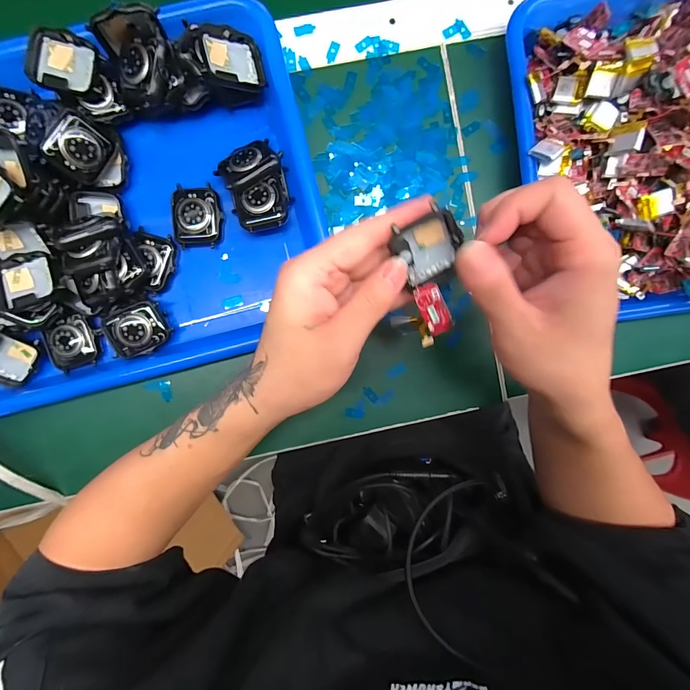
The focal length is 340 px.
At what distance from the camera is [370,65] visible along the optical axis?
0.903ft

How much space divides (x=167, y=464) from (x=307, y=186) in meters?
0.215

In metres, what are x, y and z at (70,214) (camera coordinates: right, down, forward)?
(-0.206, -0.098, 0.256)

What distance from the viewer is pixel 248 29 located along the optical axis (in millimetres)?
242

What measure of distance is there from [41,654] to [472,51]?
515 millimetres

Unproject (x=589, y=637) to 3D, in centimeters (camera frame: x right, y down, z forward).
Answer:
(16.5, 19.7, 22.9)

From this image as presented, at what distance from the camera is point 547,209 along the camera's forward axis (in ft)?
0.553

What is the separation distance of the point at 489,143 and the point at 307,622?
1.321 feet

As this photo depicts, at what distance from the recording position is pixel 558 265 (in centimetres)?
17.5

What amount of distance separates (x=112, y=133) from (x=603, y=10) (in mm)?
377

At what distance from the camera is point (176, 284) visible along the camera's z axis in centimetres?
27.8

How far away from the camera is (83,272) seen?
241 mm

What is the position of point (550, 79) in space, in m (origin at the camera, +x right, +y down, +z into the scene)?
(0.158, -0.203, 0.260)

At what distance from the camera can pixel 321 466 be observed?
41.8 centimetres

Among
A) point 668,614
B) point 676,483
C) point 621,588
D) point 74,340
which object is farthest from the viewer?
point 676,483

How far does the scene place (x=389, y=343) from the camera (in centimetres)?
28.3

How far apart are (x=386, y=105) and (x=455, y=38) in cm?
7.8

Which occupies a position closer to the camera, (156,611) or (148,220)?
(156,611)

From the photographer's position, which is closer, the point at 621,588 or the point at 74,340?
the point at 621,588

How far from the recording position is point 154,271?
10.48 inches

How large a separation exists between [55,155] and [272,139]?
0.493ft

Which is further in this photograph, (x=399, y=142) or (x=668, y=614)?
(x=399, y=142)

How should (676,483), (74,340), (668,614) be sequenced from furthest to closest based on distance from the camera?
(676,483), (74,340), (668,614)
